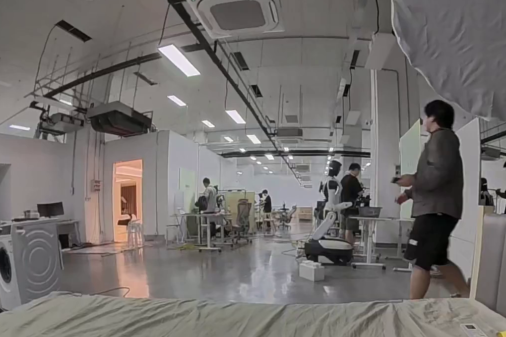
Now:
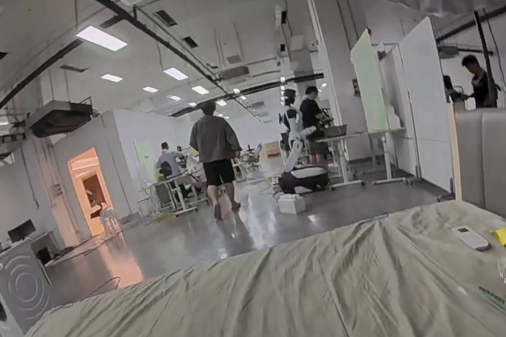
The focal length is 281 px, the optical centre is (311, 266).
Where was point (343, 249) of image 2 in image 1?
[354, 322]
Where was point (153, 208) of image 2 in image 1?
[179, 236]
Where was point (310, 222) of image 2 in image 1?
[325, 293]
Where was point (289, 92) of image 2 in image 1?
[334, 164]
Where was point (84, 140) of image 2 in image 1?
[135, 149]
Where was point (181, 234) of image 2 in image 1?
[197, 269]
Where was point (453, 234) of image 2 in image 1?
[460, 329]
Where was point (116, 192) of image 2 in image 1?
[150, 208]
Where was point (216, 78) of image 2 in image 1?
[271, 132]
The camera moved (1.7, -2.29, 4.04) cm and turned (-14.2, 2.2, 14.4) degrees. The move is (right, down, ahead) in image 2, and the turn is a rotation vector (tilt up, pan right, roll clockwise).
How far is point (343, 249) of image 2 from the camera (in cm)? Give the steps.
Same point in image 1: (354, 322)
Lens distortion: small
Without the rotation = (354, 322) rotated by (14.2, -2.2, -14.4) degrees = (346, 241)
Shift in y = 241 - 249 = -8 px, too small to triangulate
Depth ≈ 83.1 cm
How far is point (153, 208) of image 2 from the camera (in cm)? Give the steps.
Same point in image 1: (179, 236)
Lens distortion: too large to triangulate
Depth ≈ 602.0 cm
